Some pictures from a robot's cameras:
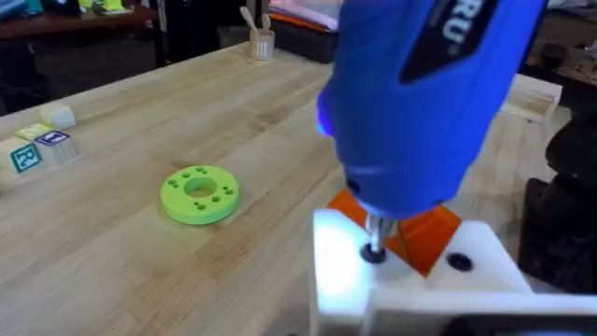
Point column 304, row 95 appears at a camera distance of 67.5 centimeters.
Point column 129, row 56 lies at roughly 265.1 centimeters from the camera.
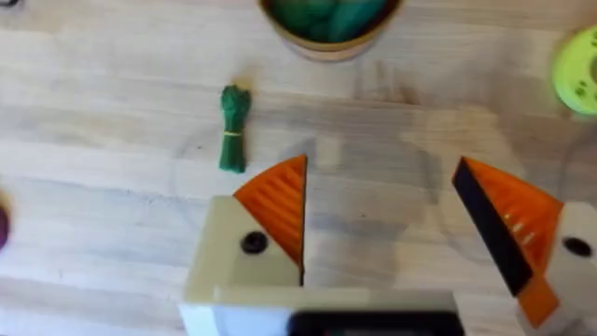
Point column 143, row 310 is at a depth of 39.9 centimeters.
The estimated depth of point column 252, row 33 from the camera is 38.3 centimeters.
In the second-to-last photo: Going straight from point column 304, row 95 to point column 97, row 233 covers 44.9 centimeters.
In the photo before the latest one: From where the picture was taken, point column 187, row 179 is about 40.2 centimeters away.
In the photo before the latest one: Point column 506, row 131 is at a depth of 65.0 centimeters.
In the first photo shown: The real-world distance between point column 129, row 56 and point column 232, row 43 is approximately 103.9 centimeters.
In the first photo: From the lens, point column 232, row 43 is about 214.4 centimeters away.
